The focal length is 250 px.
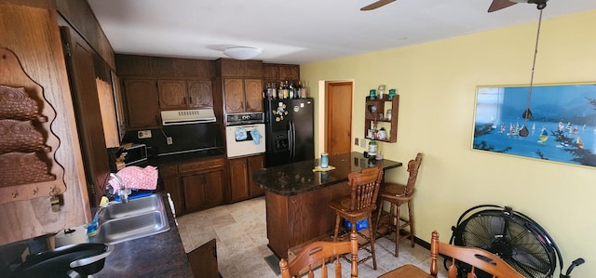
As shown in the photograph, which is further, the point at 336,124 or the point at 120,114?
the point at 336,124

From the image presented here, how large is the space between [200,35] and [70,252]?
1.92 metres

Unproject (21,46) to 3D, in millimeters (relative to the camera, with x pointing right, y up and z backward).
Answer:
(-791, 264, -729)

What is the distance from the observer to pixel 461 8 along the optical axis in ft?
5.48

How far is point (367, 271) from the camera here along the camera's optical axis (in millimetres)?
2566

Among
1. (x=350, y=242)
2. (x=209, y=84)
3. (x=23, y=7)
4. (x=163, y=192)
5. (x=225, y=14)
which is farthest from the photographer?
(x=209, y=84)

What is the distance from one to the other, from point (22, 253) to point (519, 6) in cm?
302

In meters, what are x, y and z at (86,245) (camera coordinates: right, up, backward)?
(-0.93, -0.47, -1.12)

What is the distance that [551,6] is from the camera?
1.62 meters

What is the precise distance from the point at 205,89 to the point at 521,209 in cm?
407

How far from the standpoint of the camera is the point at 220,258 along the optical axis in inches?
111

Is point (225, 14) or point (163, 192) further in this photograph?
point (163, 192)

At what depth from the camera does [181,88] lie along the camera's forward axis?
12.5 ft

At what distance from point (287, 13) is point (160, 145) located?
10.5 ft

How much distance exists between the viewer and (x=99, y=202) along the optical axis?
105 centimetres

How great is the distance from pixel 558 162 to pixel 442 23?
4.48 ft

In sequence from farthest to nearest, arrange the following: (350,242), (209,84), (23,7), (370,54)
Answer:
1. (209,84)
2. (370,54)
3. (350,242)
4. (23,7)

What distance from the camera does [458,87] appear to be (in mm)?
2477

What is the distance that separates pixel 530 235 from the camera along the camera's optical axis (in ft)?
6.61

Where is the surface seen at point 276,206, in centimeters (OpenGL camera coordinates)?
(-23, -71, -266)

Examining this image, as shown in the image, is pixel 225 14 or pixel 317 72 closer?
pixel 225 14

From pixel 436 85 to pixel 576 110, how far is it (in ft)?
3.51

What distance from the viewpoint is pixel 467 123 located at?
2.44 m
